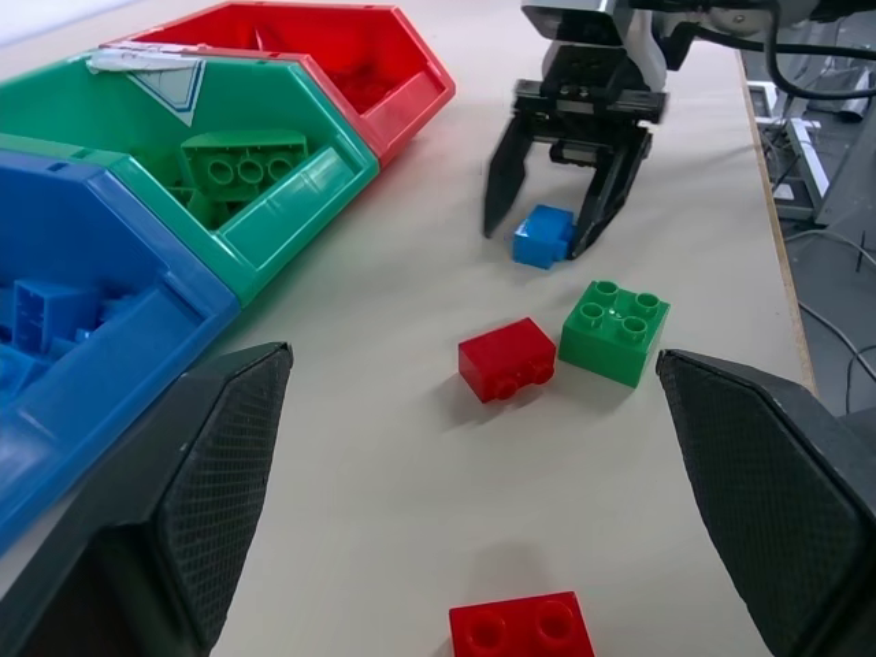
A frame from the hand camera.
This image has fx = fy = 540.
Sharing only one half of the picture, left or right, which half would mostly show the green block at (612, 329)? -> Right
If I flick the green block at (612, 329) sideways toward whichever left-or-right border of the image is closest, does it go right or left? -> Right
